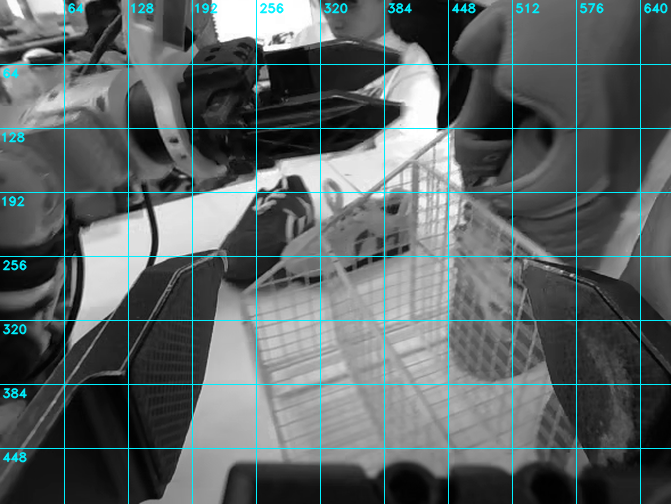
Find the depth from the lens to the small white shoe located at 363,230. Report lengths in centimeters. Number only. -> 48.3
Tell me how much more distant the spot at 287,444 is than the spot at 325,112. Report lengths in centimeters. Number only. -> 14.3
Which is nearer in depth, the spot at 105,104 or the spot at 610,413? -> spot at 610,413
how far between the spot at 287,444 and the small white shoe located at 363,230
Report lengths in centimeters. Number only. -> 23.3
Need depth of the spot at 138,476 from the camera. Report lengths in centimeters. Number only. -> 6.6
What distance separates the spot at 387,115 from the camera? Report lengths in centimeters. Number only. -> 19.4
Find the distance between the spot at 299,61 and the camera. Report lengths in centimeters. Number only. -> 23.4
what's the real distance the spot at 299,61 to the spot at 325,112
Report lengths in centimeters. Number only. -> 6.0
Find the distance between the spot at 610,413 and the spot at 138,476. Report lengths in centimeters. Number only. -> 7.3
